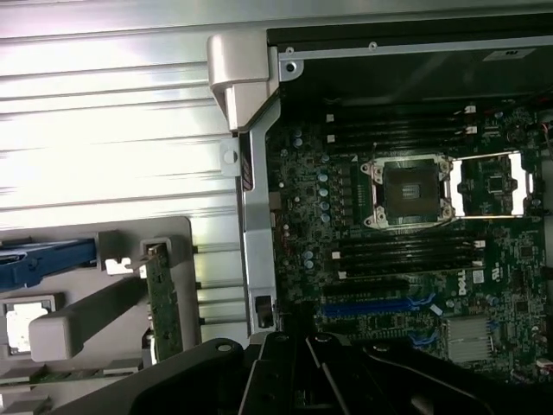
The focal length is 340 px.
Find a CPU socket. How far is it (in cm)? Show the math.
Position in the image: (409, 186)
Endpoints: (371, 194), (449, 189)
Size in pixels = sqrt((449 - 371)^2 + (194 - 189)^2) = 78 px
Physical size: about 8.1 cm
Depth = focal length * physical size / size in pixels = 340 * 8.1 / 78 = 35.3 cm
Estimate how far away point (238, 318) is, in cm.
37.3
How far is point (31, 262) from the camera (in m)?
0.239
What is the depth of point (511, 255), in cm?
35.7
